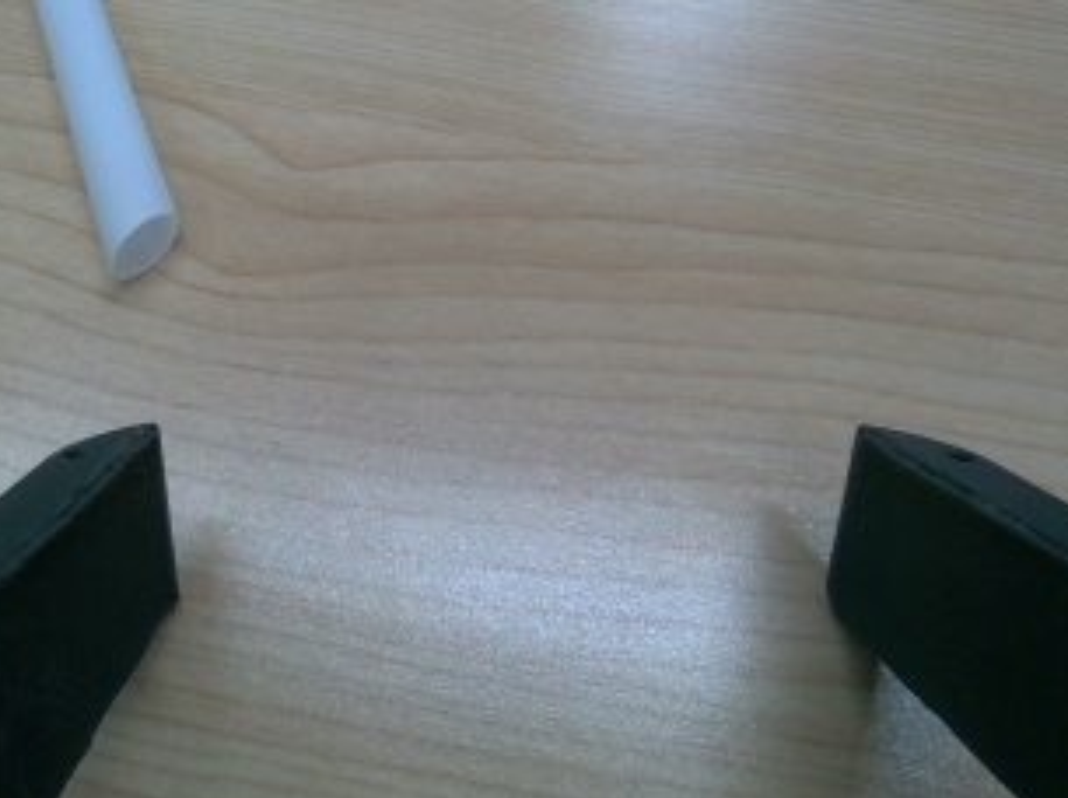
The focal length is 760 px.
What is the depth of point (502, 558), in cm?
10.2
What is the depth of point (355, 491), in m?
0.106
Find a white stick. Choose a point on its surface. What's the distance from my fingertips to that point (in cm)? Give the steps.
Where the fingertips would meet: at (493, 463), depth ≈ 11.2 cm
White stick: at (138, 222), depth ≈ 11.7 cm
Forward = object depth − fingertip depth = 11.7 − 11.2 = 0.5 cm
Right of the fingertips ≈ -5.4 cm
Down from the fingertips ≈ -3.7 cm
Total distance = √(forward² + right² + down²) = √(0.5² + (-5.4)² + (-3.7)²) = 6.6 cm
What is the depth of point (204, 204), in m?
0.131
